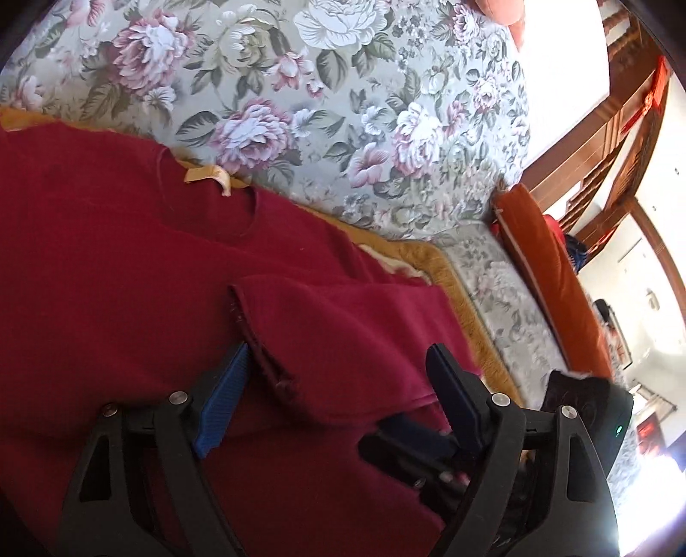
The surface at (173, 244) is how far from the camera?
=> The camera is 13 centimetres from the surface at (173, 244).
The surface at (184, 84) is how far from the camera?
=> The camera is 16 centimetres from the surface at (184, 84).
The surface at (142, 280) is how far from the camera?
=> The camera is 10 centimetres from the surface at (142, 280).
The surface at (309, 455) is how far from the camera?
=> The camera is 11 centimetres from the surface at (309, 455).
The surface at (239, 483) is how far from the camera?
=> The camera is 8 centimetres from the surface at (239, 483).
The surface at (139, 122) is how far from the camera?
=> The camera is 15 centimetres from the surface at (139, 122).
